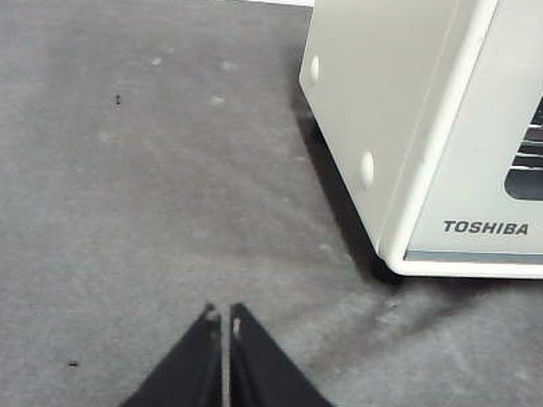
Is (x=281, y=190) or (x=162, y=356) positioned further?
(x=281, y=190)

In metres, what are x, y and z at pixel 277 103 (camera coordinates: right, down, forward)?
(0.005, -0.080, 0.483)

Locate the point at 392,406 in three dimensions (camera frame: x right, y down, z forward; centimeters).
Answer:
(5.0, 8.4, 26.1)

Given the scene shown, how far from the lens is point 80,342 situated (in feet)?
0.851

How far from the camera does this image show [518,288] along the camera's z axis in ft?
1.111

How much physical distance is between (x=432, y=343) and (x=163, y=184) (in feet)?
0.576

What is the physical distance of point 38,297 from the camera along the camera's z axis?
0.903 feet

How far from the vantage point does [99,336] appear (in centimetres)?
26.3

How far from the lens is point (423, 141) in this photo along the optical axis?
0.252 m

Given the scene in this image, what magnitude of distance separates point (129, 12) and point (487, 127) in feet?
1.482

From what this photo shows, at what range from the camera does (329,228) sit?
35.6 cm

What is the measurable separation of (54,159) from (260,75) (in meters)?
0.216

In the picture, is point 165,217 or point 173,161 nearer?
point 165,217

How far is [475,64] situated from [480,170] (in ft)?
0.168

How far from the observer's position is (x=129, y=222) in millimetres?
330

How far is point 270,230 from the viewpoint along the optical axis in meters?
0.345

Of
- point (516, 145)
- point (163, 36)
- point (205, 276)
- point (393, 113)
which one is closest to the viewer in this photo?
point (516, 145)

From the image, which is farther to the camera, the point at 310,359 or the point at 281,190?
the point at 281,190

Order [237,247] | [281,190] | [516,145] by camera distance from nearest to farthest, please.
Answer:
[516,145], [237,247], [281,190]

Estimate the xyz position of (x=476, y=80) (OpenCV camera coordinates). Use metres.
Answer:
(0.077, -0.047, 0.235)

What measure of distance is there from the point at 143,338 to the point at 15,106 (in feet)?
0.759

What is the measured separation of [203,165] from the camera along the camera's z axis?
0.391 meters

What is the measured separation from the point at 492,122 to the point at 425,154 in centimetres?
2.8
